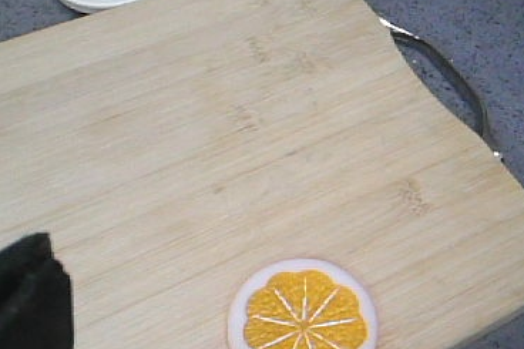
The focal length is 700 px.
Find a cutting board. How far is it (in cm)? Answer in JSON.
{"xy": [205, 133], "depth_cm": 33.0}
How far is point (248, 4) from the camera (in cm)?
38.6
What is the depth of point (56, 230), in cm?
29.6
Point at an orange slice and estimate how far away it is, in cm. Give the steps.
Location: (304, 319)
Edge pixels: (228, 330), (376, 330)
Apparent span = 376 − 228 = 148 px
Actual span ≈ 5.8 cm
Distance = focal length × actual span ÷ apparent span = 700 × 5.8 ÷ 148 = 27.4 cm
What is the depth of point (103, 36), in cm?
36.5
